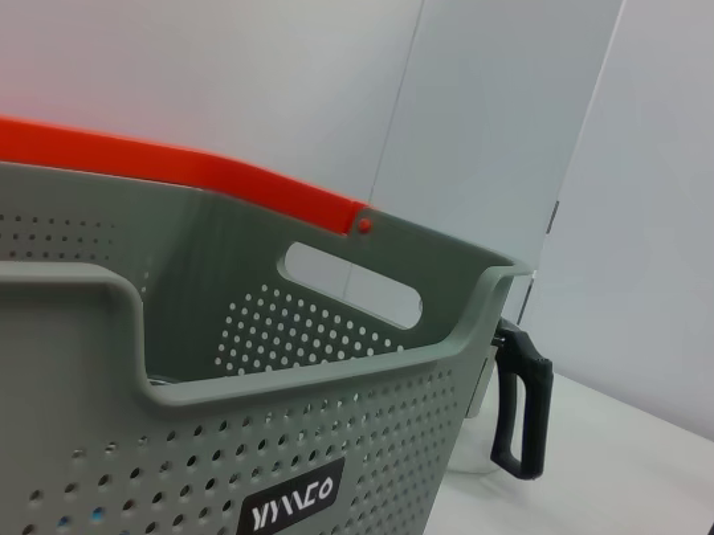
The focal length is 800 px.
Q: Which half of the photo, left or right, would you crop off to keep the black handle?
A: Left
Q: Scanning this image right to left, as in Arabic, would you reach the black handle before or after the centre?
A: Before
